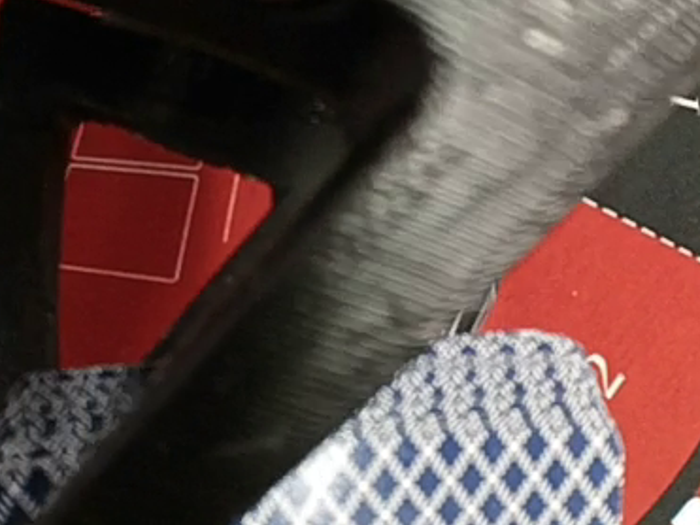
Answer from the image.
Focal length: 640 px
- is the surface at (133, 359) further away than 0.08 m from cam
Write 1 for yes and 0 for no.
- 1
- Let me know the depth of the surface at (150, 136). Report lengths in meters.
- 0.087 m
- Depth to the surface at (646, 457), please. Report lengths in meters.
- 0.173 m
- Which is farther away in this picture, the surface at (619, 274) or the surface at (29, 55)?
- the surface at (619, 274)
